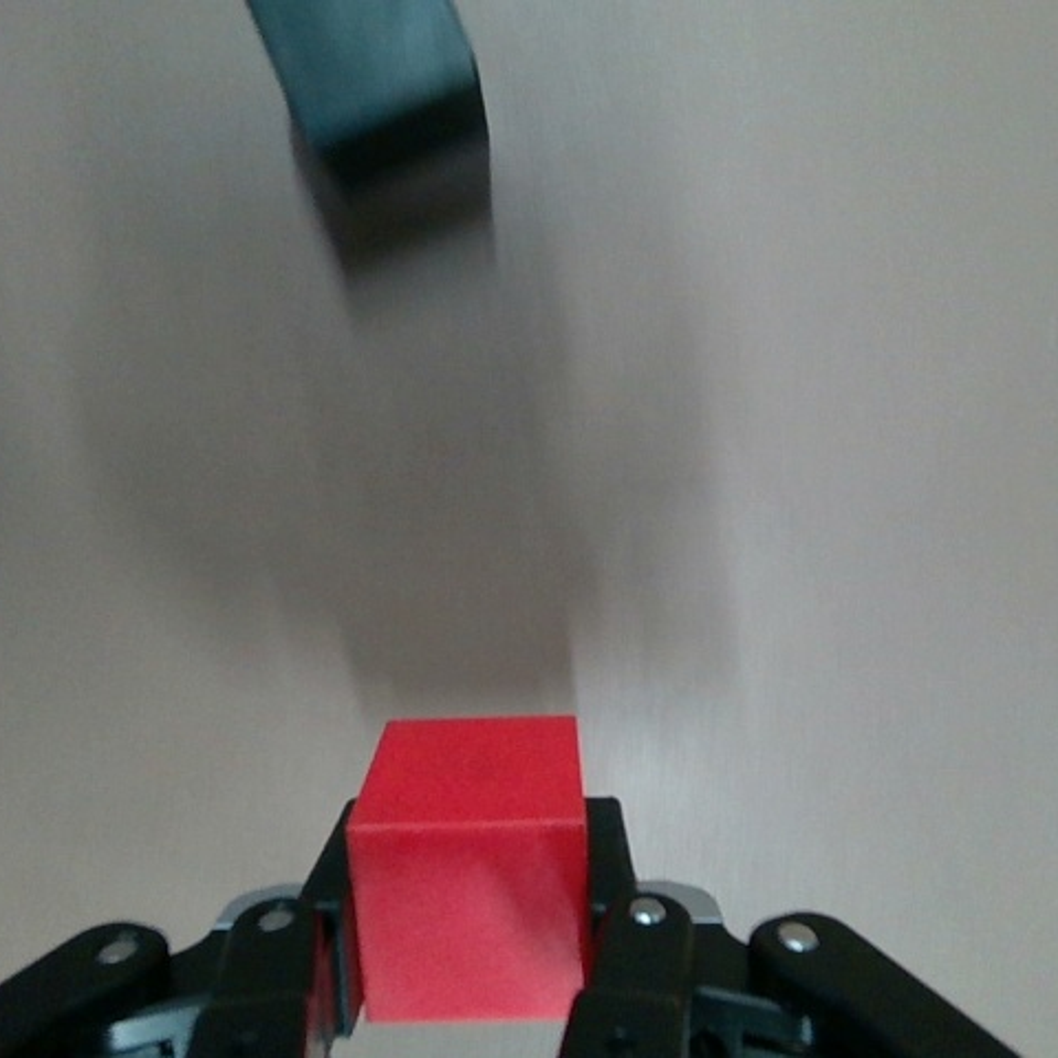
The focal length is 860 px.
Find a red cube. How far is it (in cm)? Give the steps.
Location: (472, 878)
Edges: (349, 872), (587, 867)
Span in pixels = √((587 − 349)² + (872 − 867)²) = 238 px
True span ≈ 3.3 cm
Depth = focal length × true span / span in pixels = 860 × 3.3 / 238 = 11.9 cm
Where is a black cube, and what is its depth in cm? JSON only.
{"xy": [389, 100], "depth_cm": 14.6}
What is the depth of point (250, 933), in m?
0.114
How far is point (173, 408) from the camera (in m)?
0.189
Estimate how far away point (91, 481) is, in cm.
19.1
